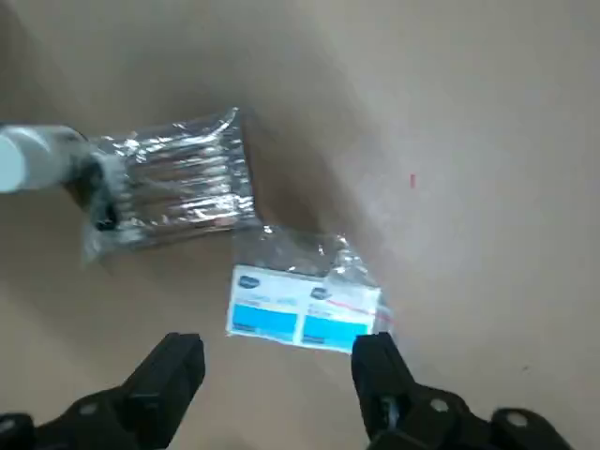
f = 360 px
Q1. What distance is the surface at [67, 208] from the camera at? Report lengths in centimeters. Answer in a sentence.
A1. It's 23.3 cm away.

Q2. What is the depth value of the bottle located at [22, 159]? Report lengths in centimeters. Tell me briefly.
A2. Somewhere near 17.2 cm.

Q3. From the camera, how far is the blue-labelled packet located at [306, 314]? Report lengths in centimeters. Tell me briefly.
A3. About 25.0 cm from the camera.

Q4. depth of the surface at [304, 290]
Report lengths in centimeters. Tell me briefly.
A4. Looks like 24.6 cm.

Q5. Distance between the bottle located at [22, 159] and the surface at [356, 295] please
Report lengths in centimeters. Answer in a sentence.
A5. I'd say 20.2 cm.

Q6. Any idea how far the blue-labelled packet located at [306, 314] is from the surface at [64, 322]? Report lengths in centimeters. Answer in a sentence.
A6. I get 17.1 cm.

Q7. What's the camera depth reading for the surface at [224, 310]? Report lengths in centimeters. Tell me briefly.
A7. Roughly 25.1 cm from the viewpoint.

